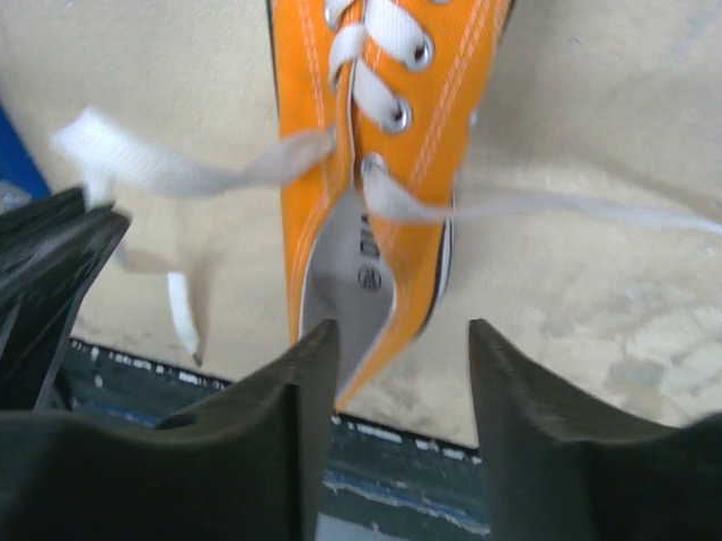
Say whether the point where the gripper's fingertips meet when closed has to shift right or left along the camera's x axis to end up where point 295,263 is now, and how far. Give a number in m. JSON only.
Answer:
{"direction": "left", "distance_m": 0.036}

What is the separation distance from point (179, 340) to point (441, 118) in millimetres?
249

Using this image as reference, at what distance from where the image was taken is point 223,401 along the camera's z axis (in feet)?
0.289

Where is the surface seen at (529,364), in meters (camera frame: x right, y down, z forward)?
(0.037, 0.020, 0.103)

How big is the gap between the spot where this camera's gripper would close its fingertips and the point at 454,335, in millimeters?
103

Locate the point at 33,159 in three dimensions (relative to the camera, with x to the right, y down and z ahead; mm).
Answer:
(-172, -59, 275)

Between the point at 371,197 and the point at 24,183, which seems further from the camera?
the point at 24,183

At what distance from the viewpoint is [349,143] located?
13.5 centimetres

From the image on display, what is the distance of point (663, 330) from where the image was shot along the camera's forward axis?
0.202 m

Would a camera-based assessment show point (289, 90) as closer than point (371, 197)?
No

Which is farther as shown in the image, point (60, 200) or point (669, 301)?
point (669, 301)

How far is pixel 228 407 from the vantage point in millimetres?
84

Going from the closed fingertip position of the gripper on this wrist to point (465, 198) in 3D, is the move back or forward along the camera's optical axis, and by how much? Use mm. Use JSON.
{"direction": "forward", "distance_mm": 53}

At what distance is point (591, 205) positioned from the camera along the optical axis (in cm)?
18.5

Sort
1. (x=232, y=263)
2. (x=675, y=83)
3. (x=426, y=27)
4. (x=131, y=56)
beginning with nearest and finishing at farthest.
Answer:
(x=426, y=27) → (x=675, y=83) → (x=131, y=56) → (x=232, y=263)

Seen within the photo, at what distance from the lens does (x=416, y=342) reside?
25.5 centimetres

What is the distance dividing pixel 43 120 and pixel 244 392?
0.770 feet

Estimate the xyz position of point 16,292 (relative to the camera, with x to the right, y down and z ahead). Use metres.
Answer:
(-0.083, 0.005, 0.126)

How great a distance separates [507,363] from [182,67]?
0.187 meters

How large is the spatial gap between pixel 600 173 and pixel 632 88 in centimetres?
3.1

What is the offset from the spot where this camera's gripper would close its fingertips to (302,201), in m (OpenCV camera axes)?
(-0.032, -0.041, 0.020)

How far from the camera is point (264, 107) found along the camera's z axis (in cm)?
21.1

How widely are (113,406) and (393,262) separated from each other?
32.7cm

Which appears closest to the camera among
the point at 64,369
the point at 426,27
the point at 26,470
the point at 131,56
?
the point at 26,470

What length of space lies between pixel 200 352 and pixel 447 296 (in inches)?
6.81

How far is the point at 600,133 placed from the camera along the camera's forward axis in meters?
0.170

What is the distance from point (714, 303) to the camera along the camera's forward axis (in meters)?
0.188
